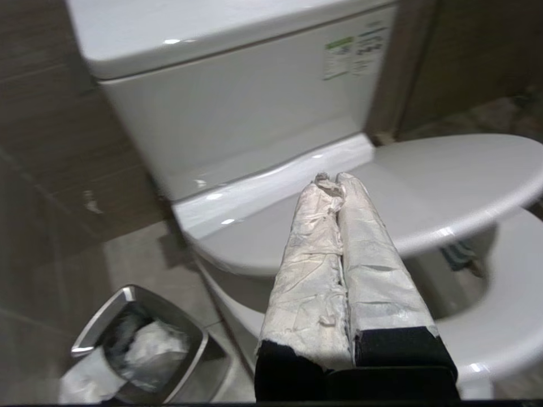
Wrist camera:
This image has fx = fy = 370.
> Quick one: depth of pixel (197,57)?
0.445 m
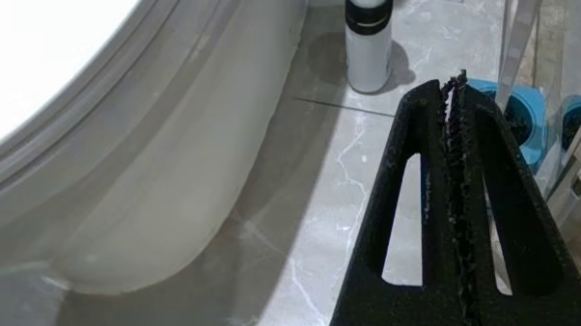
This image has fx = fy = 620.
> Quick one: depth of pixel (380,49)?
0.713 m
